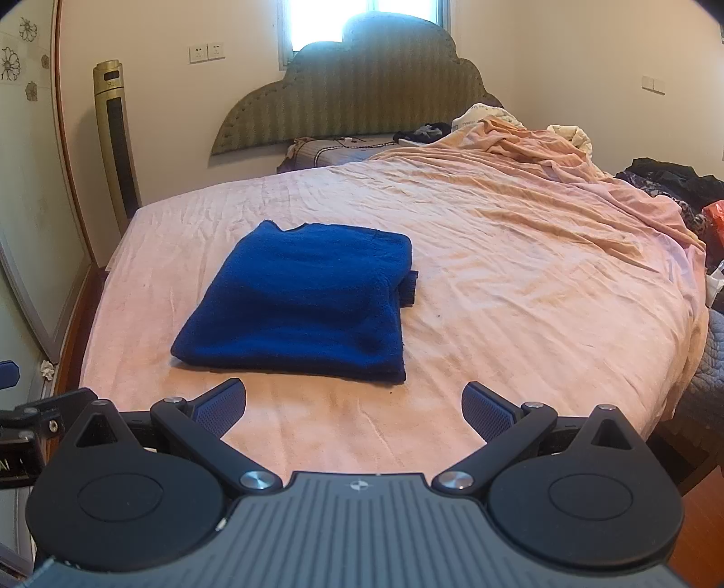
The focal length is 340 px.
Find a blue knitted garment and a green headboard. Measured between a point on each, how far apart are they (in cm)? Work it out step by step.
Blue knitted garment: pixel (307, 299), depth ~ 30.6 cm
Green headboard: pixel (396, 74), depth ~ 153.1 cm
Difference in the image plane ~ 126.8 cm
Depth difference = 153.1 - 30.6 = 122.5 cm
Straight-line distance = sqrt(difference in the image plane**2 + depth difference**2) = sqrt(126.8**2 + 122.5**2) = 176.3 cm
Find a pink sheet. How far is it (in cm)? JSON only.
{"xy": [561, 282], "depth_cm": 36.4}
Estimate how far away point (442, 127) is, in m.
1.328
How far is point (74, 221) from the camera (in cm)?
110.8
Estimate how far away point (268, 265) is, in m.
0.340
